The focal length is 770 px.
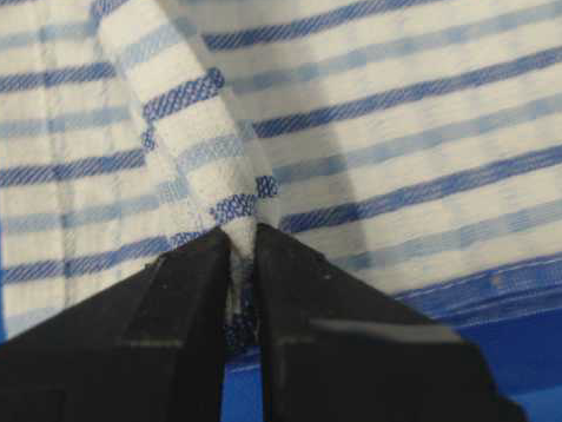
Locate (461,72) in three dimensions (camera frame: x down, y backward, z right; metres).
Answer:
(-0.036, -0.200, 0.046)

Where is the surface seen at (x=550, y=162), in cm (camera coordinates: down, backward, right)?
(-1.2, -19.1, 6.6)

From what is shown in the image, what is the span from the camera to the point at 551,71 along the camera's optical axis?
0.646 feet

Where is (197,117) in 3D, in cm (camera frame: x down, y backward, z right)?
(-2.1, -17.0, -1.9)

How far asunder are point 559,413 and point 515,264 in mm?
41

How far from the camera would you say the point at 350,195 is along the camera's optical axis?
0.196 metres

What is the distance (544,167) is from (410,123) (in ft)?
0.113

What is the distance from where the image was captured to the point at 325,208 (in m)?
0.195

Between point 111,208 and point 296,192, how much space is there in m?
0.048

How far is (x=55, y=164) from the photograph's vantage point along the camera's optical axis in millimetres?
199

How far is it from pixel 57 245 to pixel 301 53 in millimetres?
81

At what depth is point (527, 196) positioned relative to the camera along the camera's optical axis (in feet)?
0.621

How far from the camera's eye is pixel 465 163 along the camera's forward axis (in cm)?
19.3

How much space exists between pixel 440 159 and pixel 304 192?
3.5cm

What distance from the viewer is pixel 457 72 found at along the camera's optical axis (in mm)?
200

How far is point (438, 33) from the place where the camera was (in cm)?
20.3

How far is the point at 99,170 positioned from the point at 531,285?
112 millimetres

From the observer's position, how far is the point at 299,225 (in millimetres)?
194
